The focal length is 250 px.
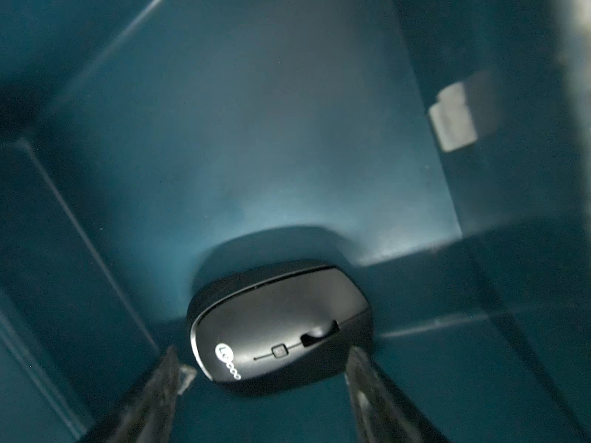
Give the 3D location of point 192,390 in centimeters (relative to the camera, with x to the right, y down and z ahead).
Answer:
(-6.3, 9.6, 14.6)

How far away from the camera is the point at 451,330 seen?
0.128 m

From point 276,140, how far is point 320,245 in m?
0.052

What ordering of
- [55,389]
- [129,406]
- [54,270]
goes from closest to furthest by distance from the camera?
[129,406], [55,389], [54,270]

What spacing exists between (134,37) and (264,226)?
0.099 meters

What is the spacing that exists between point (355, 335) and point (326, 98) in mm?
103

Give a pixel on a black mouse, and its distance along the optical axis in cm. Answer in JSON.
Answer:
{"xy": [279, 326], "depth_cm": 12.0}

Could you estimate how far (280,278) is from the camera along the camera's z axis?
12.1cm

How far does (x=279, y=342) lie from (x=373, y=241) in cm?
6.4

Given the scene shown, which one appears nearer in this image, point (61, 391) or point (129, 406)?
point (129, 406)

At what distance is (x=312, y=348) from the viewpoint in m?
0.121

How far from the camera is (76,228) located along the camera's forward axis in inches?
5.43

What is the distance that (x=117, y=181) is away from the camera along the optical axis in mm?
129

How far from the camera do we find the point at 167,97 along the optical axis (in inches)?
4.36

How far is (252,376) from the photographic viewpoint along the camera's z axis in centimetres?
12.4

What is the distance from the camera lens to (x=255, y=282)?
0.397 feet

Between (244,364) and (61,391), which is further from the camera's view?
(244,364)

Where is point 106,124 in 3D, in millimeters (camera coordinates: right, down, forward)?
(-98, -47, 119)
